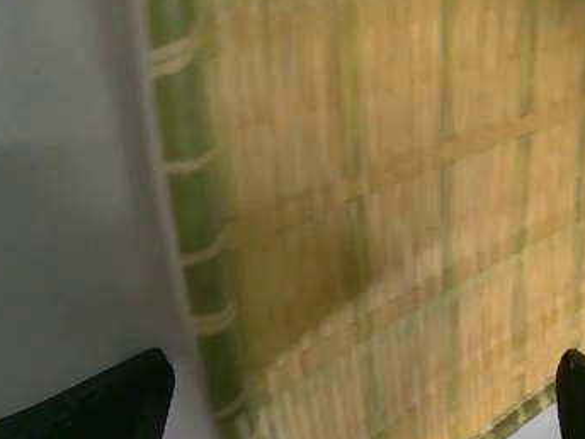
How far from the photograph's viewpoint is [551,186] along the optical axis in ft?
0.693

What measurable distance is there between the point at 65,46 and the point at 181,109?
0.076ft

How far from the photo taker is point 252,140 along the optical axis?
0.485ft

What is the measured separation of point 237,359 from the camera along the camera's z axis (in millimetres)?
155

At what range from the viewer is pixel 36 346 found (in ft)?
0.440

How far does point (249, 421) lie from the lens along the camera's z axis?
0.527ft

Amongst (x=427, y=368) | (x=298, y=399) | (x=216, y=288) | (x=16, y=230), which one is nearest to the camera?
(x=16, y=230)

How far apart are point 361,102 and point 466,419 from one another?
0.372 feet

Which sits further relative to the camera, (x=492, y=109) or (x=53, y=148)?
(x=492, y=109)

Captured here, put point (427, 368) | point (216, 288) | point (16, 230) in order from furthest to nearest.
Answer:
1. point (427, 368)
2. point (216, 288)
3. point (16, 230)

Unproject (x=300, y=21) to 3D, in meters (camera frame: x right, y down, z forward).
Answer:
(0.002, -0.042, 0.147)

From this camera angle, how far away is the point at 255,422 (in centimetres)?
16.2

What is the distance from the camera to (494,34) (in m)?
0.179

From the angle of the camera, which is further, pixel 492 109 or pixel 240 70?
pixel 492 109

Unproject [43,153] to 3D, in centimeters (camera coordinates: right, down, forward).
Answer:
(-4.4, -1.1, 12.7)

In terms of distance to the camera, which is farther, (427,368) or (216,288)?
(427,368)

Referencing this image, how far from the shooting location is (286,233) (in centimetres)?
15.7

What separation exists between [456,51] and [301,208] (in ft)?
0.194

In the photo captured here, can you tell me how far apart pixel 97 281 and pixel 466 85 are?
0.106 m

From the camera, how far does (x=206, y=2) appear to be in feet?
0.442

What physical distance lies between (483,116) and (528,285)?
66 millimetres

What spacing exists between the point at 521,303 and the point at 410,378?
2.01 inches

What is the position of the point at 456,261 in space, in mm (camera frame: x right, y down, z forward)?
(49, 12, 195)
